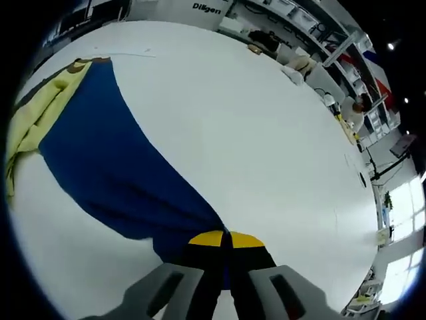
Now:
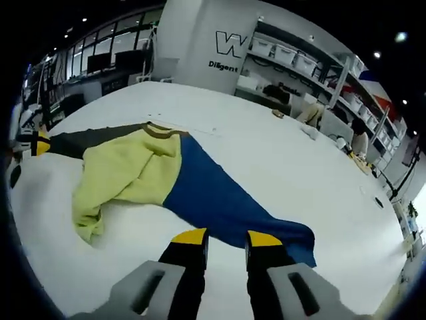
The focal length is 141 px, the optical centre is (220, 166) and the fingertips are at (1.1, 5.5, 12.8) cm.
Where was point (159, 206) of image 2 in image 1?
[39, 153]
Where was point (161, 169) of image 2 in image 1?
[54, 108]
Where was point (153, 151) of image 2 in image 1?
[60, 88]
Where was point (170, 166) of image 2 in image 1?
[61, 101]
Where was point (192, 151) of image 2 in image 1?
[97, 79]
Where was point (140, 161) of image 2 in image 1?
[44, 103]
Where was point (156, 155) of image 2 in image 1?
[60, 93]
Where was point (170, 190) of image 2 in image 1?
[47, 131]
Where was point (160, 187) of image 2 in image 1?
[44, 129]
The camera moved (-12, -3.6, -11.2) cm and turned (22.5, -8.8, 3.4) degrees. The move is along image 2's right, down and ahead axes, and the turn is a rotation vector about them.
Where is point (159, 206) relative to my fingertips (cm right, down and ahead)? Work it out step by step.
Same point in image 1: (39, 153)
Lens distortion: too large to triangulate
Depth by eye ≈ 19.9 cm
Right of the camera ≈ -9.5 cm
Down from the camera ≈ 6.2 cm
From the fingertips = (right, down, depth) − fingertips = (-9.5, 6.2, 19.9) − (1.1, 5.5, 12.8) = (-10.6, 0.7, 7.1) cm
Between the fingers? no
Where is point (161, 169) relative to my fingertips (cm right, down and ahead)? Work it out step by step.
Same point in image 1: (54, 108)
Lens distortion: too large to triangulate
Depth by eye ≈ 24.7 cm
Right of the camera ≈ -11.0 cm
Down from the camera ≈ 0.4 cm
From the fingertips = (right, down, depth) − fingertips = (-11.0, 0.4, 24.7) − (1.1, 5.5, 12.8) = (-12.1, -5.1, 11.9) cm
Between the fingers? no
